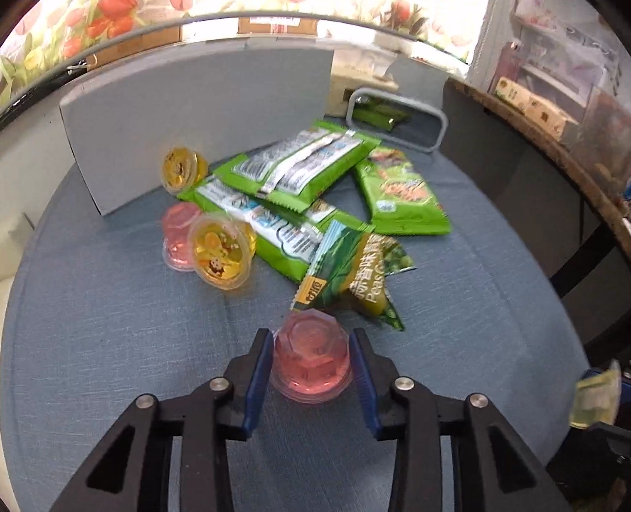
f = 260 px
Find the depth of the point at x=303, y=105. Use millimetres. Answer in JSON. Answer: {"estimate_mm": 266}
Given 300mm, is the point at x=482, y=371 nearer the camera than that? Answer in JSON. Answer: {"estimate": true}
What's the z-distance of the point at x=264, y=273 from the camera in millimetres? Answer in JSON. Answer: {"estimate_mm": 165}
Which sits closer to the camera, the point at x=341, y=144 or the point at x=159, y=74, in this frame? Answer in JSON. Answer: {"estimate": "point at x=159, y=74"}
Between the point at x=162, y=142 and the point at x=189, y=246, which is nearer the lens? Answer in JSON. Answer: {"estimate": "point at x=189, y=246"}
